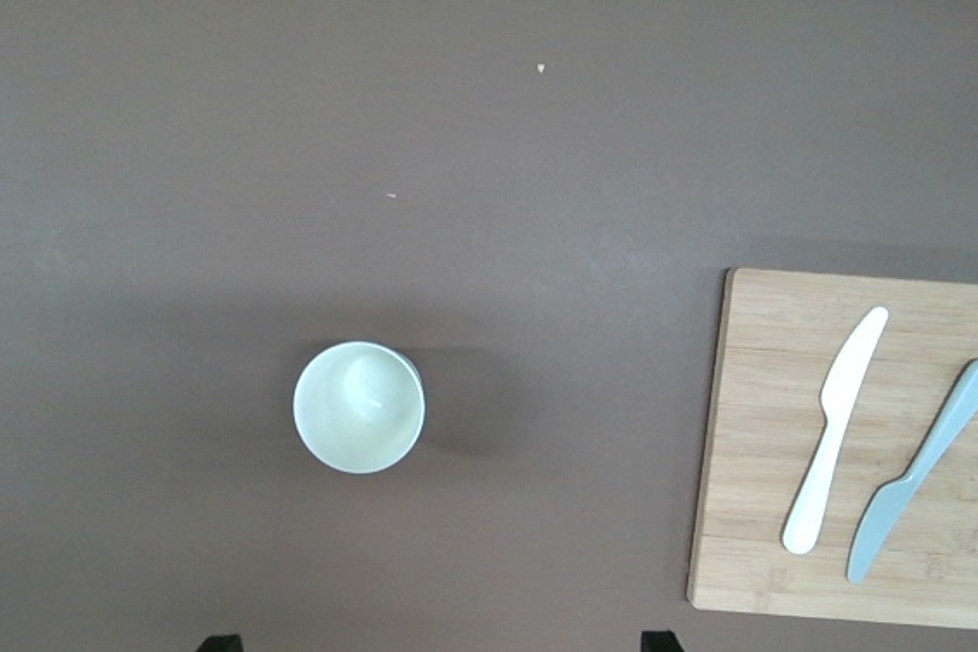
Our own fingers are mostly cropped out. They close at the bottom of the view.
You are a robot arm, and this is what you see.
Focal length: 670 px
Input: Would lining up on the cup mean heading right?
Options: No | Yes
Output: No
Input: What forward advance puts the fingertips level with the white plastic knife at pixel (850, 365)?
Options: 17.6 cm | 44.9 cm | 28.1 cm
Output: 28.1 cm
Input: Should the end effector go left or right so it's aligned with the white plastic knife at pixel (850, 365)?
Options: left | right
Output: right
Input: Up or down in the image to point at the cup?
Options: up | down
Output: up
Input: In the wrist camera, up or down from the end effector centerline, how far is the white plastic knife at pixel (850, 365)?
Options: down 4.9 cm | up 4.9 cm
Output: up 4.9 cm
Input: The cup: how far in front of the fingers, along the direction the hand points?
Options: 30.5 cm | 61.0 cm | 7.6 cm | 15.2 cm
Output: 30.5 cm
